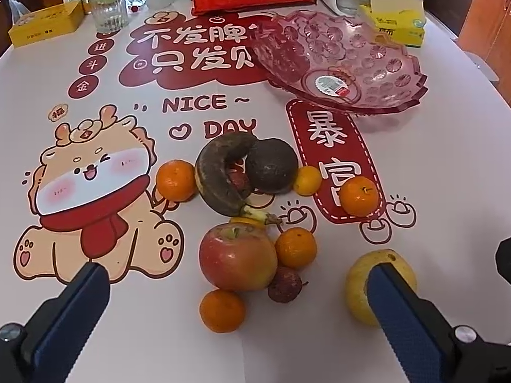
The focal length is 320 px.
Pushing the yellow box seen at [47, 24] to the dark curved banana moves it, in depth from the camera, closer
Since the yellow box seen at [47, 24] won't move, the dark round fruit seen at [272, 166] must go to the left in the image to meet it.
Sliding the lychee over to the dark round fruit seen at [272, 166] would move it in the image in this vertical direction: up.
